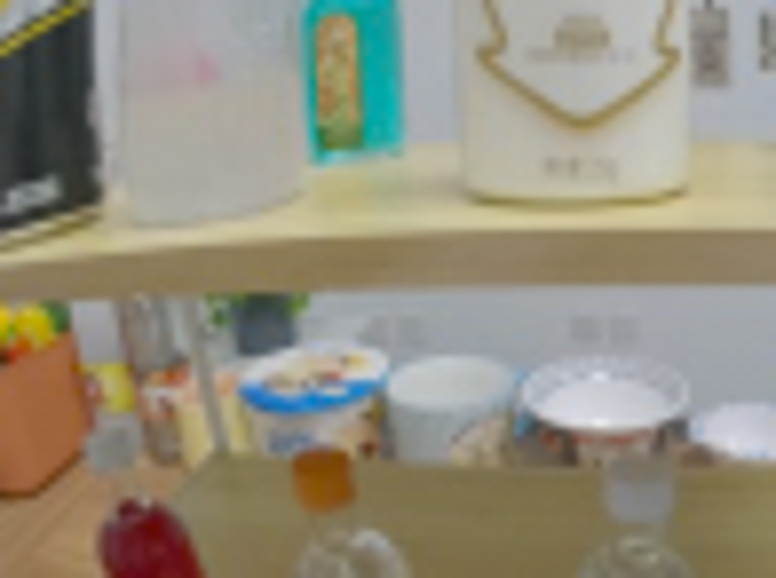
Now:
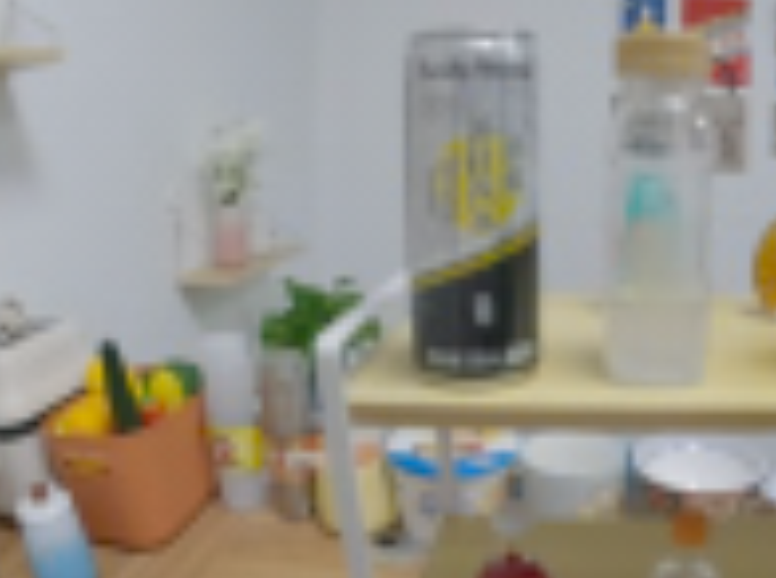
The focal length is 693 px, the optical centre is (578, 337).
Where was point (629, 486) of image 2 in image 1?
[516, 423]
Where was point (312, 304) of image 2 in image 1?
hidden
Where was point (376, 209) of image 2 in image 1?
hidden
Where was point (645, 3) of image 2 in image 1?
out of view
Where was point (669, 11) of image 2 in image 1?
out of view
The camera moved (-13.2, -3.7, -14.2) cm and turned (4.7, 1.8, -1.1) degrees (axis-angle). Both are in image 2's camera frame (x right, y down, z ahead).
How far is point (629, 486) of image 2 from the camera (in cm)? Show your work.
Same point in image 1: (516, 423)
Lens distortion: small
With the camera's turn undone = (516, 423) rotated by (-4.7, -1.8, 1.1) degrees = (491, 480)
Parallax in x = 491 - 629 = -138 px
Pixels from centre = 491 - 578 = -87 px
Depth = (focal length × move right - pixels from centre × move ahead) / parallax = (693 × (-13.2) - (-87) × (-14.2)) / (-138) = (-9147.6 - 1235.4) / (-138) = -10383 / (-138) = 75.2 cm
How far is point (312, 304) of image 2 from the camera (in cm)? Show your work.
Same point in image 1: hidden, so can't triangulate
Estimated depth ≈ 146.3 cm
